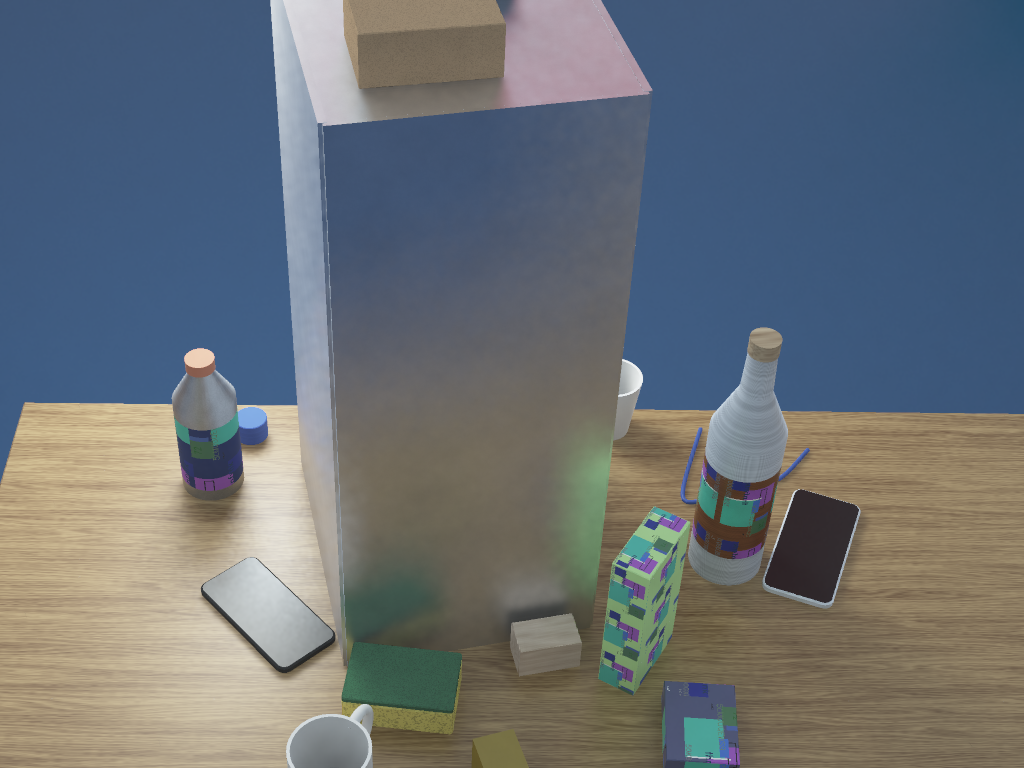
- From the camera's point of view, is the block at pixel (545, 644) more than 2.9 m away? (Y/N)
- N
- Taking 0.9 m as the threshold, is the box at pixel (643, 599) beyond it from the camera? (Y/N)
- Y
- Measure the cylinder at pixel (252, 425) to the box at pixel (643, 599), straight line.
- Approximately 0.53 m
